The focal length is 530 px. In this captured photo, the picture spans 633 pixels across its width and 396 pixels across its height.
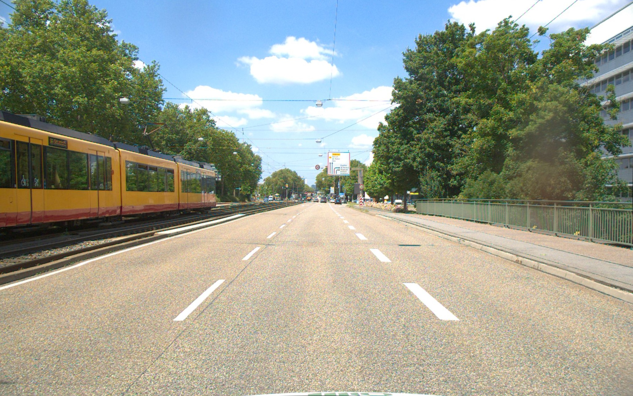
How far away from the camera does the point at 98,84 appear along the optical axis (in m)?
43.9

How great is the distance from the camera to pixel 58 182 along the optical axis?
58.3 ft

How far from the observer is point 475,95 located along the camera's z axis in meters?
38.2

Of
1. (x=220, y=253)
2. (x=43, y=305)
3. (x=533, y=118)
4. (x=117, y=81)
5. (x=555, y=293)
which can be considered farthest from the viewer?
(x=117, y=81)

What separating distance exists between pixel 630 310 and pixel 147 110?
5807 cm

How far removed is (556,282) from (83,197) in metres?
16.5

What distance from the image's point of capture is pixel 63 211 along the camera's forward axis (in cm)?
1819

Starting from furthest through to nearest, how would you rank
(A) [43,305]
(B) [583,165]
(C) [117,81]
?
(C) [117,81] > (B) [583,165] > (A) [43,305]

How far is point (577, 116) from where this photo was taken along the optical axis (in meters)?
33.9

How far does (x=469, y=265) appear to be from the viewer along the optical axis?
11.9 m

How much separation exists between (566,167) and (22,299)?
1200 inches

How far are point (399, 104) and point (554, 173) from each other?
16.9m

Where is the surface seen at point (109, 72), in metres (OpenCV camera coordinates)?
(-17.53, -9.61, 43.98)

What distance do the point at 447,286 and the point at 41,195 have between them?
13.4m

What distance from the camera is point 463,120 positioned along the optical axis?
144 ft

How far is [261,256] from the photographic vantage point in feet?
43.4

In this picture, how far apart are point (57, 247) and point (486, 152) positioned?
3019cm

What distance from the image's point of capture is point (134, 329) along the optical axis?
5935mm

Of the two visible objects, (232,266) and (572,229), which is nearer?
(232,266)

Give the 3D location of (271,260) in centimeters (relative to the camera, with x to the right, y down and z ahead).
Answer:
(-118, 149, 1263)

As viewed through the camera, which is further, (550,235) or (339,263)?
(550,235)

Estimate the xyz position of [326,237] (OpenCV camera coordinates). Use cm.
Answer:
(19, 147, 1937)

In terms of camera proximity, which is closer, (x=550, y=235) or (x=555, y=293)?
(x=555, y=293)
